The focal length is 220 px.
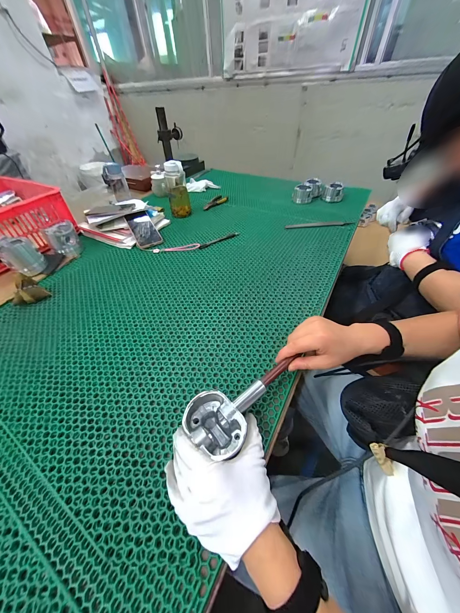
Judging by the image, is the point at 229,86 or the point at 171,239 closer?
the point at 171,239

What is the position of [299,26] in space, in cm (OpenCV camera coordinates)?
(47.4, -191.2, 147.0)

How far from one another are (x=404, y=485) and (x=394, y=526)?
0.05 metres

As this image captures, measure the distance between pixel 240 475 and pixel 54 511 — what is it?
0.24m

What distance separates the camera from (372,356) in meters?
0.35

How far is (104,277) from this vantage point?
598 millimetres

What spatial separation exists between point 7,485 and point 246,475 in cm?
32.6

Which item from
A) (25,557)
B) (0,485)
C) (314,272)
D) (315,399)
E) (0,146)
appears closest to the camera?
(25,557)

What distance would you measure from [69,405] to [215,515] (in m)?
0.29

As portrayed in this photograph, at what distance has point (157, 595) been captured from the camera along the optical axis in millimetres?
223

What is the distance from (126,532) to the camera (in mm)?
253

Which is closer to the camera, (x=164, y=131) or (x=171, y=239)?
(x=171, y=239)

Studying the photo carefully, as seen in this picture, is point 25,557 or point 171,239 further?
point 171,239

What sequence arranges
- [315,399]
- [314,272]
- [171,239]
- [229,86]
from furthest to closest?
[229,86]
[171,239]
[314,272]
[315,399]

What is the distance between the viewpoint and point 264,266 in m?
0.60

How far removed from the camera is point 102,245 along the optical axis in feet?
2.38

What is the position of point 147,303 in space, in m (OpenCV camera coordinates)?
(-0.196, -0.006, 0.515)

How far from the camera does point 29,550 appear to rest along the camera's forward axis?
248 mm

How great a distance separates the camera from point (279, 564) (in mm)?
214

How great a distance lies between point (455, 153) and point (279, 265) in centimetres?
41.4

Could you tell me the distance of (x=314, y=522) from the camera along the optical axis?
0.36m

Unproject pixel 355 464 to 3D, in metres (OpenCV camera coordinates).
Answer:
(0.224, 0.282, 0.385)

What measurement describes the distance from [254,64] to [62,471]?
8.501ft
